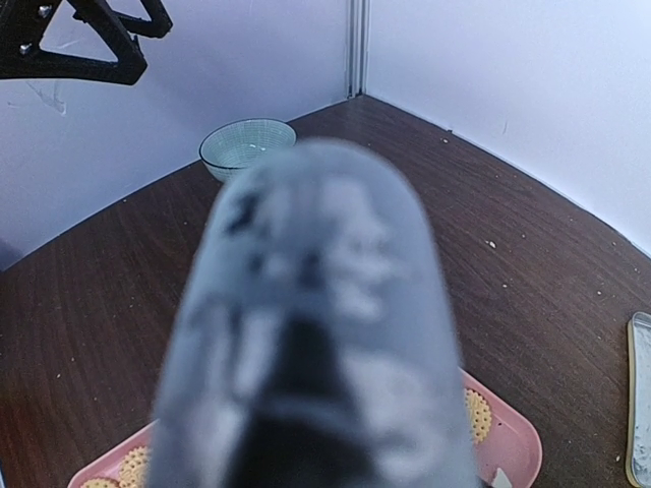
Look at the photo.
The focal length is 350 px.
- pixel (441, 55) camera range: 48.0 cm
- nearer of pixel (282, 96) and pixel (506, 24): pixel (506, 24)
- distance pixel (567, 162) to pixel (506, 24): 21.3 cm
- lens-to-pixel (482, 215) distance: 37.7 cm
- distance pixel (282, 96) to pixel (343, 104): 10.8 cm
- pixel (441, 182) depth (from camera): 41.7 cm
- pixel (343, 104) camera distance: 57.4 cm
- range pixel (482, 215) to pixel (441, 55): 28.7 cm
